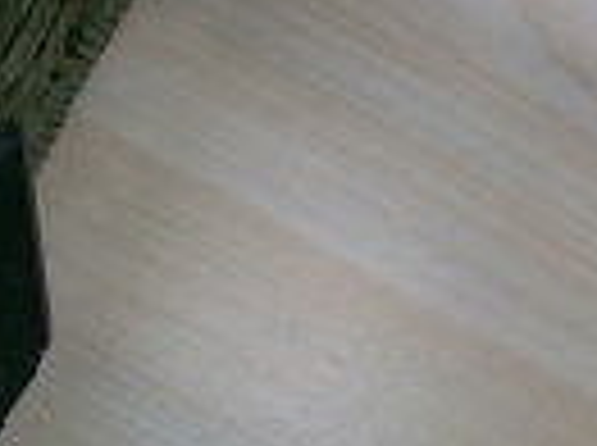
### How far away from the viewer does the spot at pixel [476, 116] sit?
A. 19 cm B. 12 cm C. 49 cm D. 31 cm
A

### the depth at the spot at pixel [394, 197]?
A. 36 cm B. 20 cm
B

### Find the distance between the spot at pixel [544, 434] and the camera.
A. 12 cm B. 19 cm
B

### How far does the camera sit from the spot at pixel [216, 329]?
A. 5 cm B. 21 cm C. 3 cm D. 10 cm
B

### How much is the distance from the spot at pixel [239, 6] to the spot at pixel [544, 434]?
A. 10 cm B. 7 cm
A

